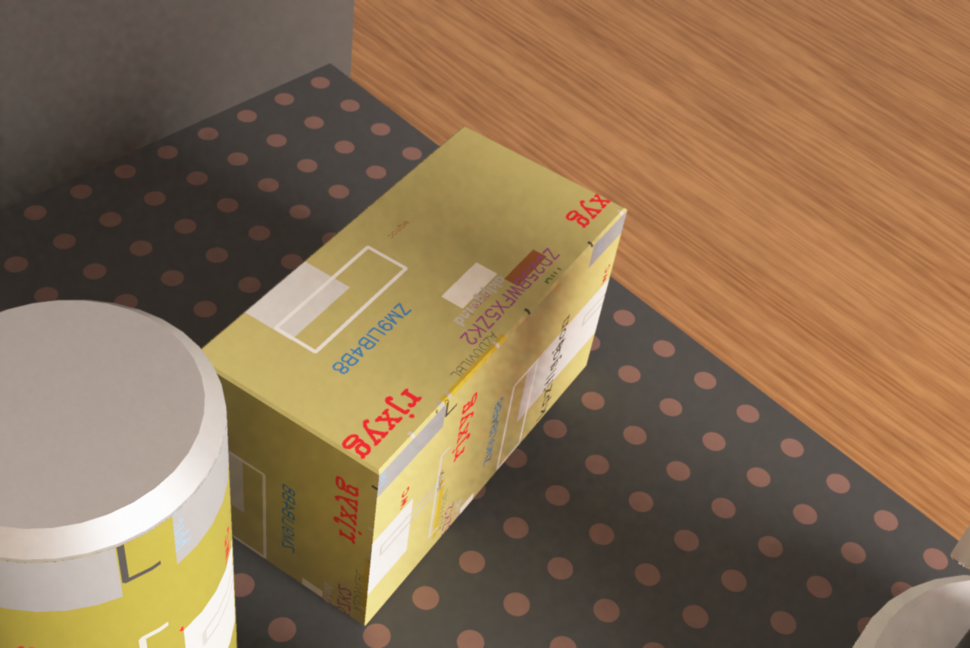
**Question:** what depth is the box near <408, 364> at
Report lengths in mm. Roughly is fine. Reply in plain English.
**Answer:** I'd say 338 mm.

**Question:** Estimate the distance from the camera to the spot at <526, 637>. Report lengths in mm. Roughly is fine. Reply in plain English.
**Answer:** Roughly 370 mm from the viewpoint.

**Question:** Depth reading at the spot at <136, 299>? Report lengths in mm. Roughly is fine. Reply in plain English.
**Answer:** 441 mm from the camera.

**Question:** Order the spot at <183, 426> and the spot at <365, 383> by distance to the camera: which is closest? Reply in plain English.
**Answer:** The spot at <183, 426>, it seems.

